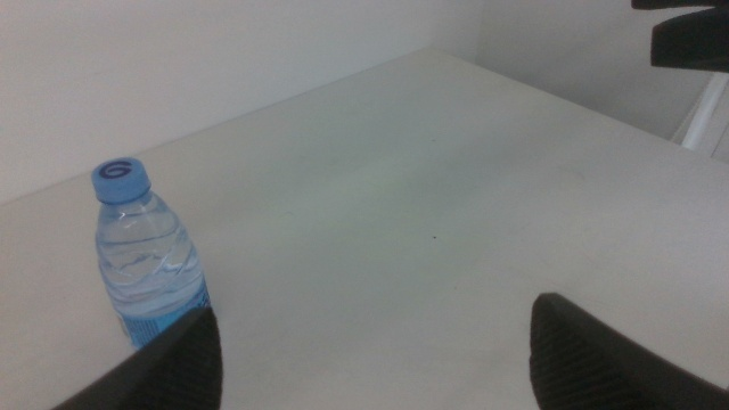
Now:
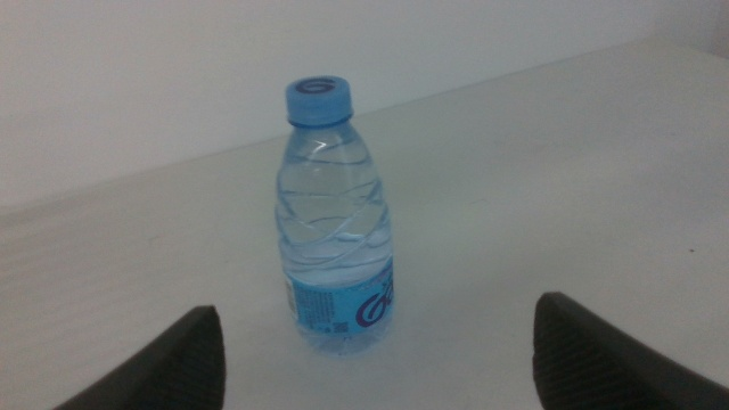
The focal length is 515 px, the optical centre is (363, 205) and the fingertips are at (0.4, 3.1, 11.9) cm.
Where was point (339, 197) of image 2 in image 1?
[150, 242]
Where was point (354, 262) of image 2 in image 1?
[177, 286]
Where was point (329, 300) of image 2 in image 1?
[154, 325]
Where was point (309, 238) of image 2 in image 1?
[129, 281]
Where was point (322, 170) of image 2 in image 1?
[132, 226]
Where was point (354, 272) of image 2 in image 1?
[178, 294]
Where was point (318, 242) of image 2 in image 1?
[137, 282]
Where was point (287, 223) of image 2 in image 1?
[108, 272]
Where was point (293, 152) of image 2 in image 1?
[105, 219]
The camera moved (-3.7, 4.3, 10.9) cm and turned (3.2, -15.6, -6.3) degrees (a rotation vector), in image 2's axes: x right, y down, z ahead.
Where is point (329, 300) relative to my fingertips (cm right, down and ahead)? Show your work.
Match in image 1: (154, 325)
Lens distortion: small
Corrected for the turn = (154, 325) rotated by (-3.2, 15.6, 6.3) degrees = (290, 331)
Disparity in x = 290 − 329 = -39 px
Pixels from centre = 290 − 363 = -73 px
Depth = (focal length × move right − pixels from centre × move ahead) ÷ disparity = (515 × (-3.7) − (-73) × 10.9) ÷ (-39) = (-1905.5 − (-795.7)) ÷ (-39) = -1109.8 ÷ (-39) = 28.5 cm
Right of the camera = (x − centre x) × depth ÷ focal length = (329 − 363) × 28.5 ÷ 515 = -1.9 cm
Down from the camera = (y − centre y) × depth ÷ focal length = (300 − 205) × 28.5 ÷ 515 = 5.3 cm
From the fingertips = (right, down, depth) − fingertips = (-1.9, 5.3, 28.5) − (0.4, 3.1, 11.9) = (-2.3, 2.2, 16.6) cm
Is that point where the fingertips would close? no
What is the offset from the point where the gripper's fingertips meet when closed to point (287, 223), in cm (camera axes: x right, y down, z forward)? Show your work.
Match in image 1: (108, 272)
Lens distortion: small
Corrected for the turn = (108, 272) rotated by (-3.2, 15.6, 6.3) degrees = (257, 275)
Disparity in y = 275 − 223 = 52 px
Pixels from centre = 275 − 205 = 70 px
Depth = (focal length × move down − pixels from centre × move ahead) ÷ disparity = (515 × 4.3 − 70 × 10.9) ÷ 52 = (2214.5 − 763) ÷ 52 = 1451.5 ÷ 52 = 27.9 cm
Right of the camera = (x − centre x) × depth ÷ focal length = (287 − 363) × 27.9 ÷ 515 = -4.1 cm
Down from the camera = (y − centre y) × depth ÷ focal length = (223 − 205) × 27.9 ÷ 515 = 1.0 cm
From the fingertips = (right, down, depth) − fingertips = (-4.1, 1.0, 27.9) − (0.4, 3.1, 11.9) = (-4.5, -2.1, 16.0) cm
Is that point where the fingertips would close? no
